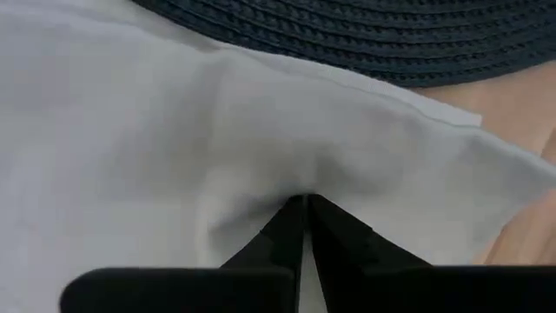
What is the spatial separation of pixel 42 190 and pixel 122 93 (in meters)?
0.043

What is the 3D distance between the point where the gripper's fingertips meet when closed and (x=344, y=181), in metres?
0.018

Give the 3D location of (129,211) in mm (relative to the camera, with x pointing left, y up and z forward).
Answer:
(54, -19, 99)

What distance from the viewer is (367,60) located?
0.321 ft

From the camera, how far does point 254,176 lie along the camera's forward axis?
0.340ft

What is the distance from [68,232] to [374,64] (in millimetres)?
122

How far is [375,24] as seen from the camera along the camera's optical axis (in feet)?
0.309

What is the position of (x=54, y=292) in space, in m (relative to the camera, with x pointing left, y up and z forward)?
(0.083, -0.049, 0.102)

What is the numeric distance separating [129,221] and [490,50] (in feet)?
0.482

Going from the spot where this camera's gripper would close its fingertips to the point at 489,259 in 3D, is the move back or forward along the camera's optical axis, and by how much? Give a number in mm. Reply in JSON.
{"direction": "forward", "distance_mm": 31}

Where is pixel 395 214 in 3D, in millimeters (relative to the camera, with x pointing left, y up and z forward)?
(-49, -24, 120)

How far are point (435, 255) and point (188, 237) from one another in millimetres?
111

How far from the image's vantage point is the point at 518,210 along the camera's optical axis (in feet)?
0.433

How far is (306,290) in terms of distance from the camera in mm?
118

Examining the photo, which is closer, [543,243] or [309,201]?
[309,201]

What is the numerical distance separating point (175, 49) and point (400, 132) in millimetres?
85

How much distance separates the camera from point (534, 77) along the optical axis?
0.376ft

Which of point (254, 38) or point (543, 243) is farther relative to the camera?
point (543, 243)

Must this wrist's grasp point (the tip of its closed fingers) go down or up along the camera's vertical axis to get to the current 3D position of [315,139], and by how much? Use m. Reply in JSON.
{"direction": "up", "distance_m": 0.026}

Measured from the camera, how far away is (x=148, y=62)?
0.086m

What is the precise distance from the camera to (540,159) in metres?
0.126

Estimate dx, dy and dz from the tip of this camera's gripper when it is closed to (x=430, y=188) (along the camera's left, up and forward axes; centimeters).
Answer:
(-5.4, 0.7, 1.0)

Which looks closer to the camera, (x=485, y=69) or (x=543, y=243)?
(x=485, y=69)

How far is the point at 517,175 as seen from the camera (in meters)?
0.125

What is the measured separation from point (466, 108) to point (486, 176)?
1.33 inches
